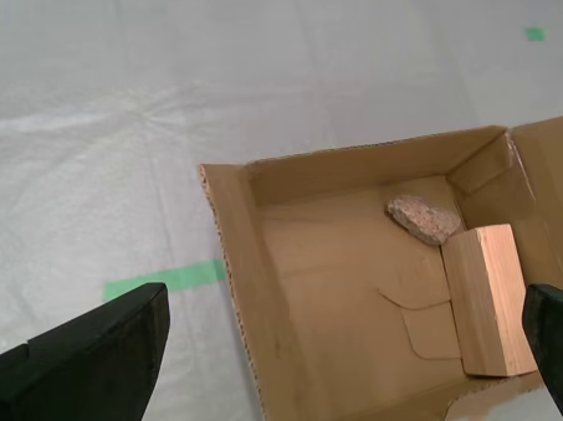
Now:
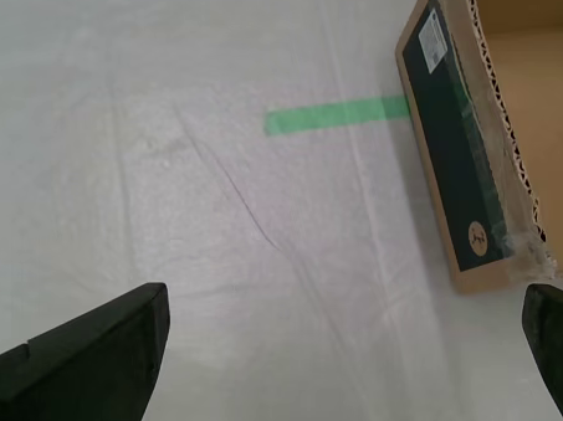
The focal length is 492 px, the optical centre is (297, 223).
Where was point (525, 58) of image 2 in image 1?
[339, 216]
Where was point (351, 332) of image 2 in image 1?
out of view
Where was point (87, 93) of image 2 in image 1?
out of view
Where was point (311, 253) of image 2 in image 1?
[147, 418]
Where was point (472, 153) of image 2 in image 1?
hidden
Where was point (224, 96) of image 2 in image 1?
[63, 270]
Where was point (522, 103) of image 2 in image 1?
[337, 258]
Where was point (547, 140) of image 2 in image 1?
[358, 290]
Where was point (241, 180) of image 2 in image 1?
hidden
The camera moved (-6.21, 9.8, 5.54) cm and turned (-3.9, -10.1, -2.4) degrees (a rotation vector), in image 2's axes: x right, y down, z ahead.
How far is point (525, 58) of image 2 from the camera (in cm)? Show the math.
Match in image 1: (339, 216)
Lens distortion: small
With the camera's turn undone = (339, 216) rotated by (3.9, 10.1, 2.4) degrees = (430, 185)
Disparity in y = 185 - 58 = 127 px
Pixels from centre = 185 - 223 = -38 px
Depth = (focal length * move down - pixels from centre * move ahead) / disparity = (492 * 9.8 - (-38) * 5.54) / 127 = (4821.6 - (-210.52)) / 127 = 5032.12 / 127 = 39.6 cm
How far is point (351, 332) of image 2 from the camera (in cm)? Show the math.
Match in image 1: out of view, so can't triangulate
Estimated depth ≈ 33.2 cm
